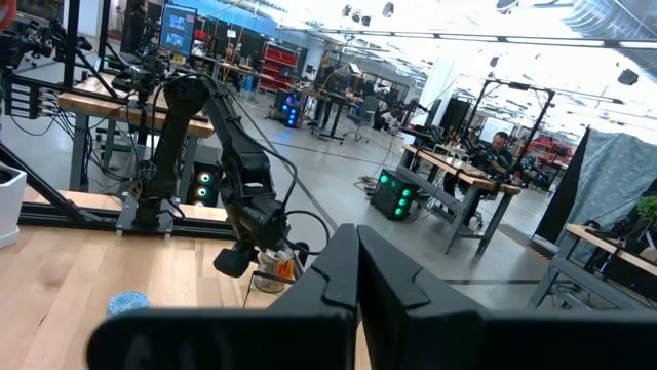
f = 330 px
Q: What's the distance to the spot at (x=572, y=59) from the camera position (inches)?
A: 179.5 inches
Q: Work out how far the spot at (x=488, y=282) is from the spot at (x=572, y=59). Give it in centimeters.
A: 351.9 centimeters
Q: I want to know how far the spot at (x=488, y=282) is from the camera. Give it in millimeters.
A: 3169 millimeters
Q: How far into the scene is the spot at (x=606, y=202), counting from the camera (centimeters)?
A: 318.7 centimeters
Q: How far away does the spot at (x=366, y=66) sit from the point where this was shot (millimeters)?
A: 5881 millimeters
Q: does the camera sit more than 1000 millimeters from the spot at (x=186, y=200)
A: yes
